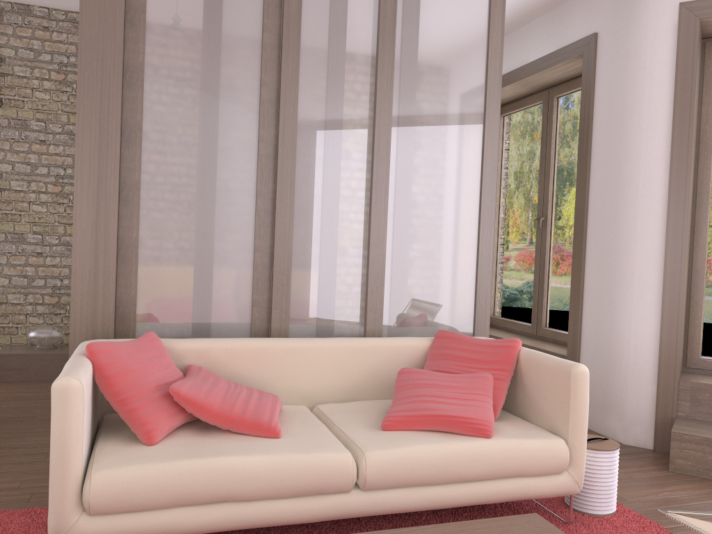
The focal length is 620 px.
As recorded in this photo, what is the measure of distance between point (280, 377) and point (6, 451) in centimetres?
170

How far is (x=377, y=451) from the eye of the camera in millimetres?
2450

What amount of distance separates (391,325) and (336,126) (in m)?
1.17

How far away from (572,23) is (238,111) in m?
2.92

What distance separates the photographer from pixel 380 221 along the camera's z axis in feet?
11.5

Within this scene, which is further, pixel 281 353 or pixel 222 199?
pixel 222 199

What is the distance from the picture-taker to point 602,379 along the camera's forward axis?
4.34m

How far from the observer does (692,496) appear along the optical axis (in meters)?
3.26

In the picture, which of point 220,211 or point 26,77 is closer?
point 220,211

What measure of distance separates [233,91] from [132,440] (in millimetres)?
1871

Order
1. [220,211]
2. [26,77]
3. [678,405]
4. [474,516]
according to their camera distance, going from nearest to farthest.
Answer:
[474,516], [220,211], [678,405], [26,77]

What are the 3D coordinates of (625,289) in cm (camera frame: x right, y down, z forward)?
(182, 15, 416)

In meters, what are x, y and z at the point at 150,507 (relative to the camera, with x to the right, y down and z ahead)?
(-0.72, 0.84, 2.17)

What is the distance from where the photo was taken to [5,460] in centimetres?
334

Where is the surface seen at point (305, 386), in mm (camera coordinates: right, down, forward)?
(-258, 609, 3150)

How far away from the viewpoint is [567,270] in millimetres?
5258

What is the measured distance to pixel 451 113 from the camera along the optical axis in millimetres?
3634

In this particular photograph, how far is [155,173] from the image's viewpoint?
10.5ft

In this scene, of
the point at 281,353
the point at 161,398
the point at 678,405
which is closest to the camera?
the point at 161,398

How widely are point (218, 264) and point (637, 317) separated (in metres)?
2.73

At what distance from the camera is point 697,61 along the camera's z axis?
3.90m

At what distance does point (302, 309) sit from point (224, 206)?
2.32 feet
